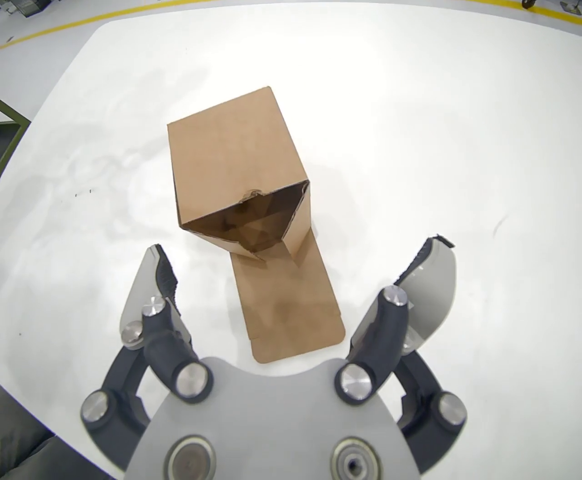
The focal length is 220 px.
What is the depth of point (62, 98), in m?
0.335
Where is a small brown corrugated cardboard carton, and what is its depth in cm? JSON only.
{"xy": [241, 182], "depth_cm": 13.0}
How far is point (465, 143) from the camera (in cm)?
19.5
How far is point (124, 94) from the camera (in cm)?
30.4
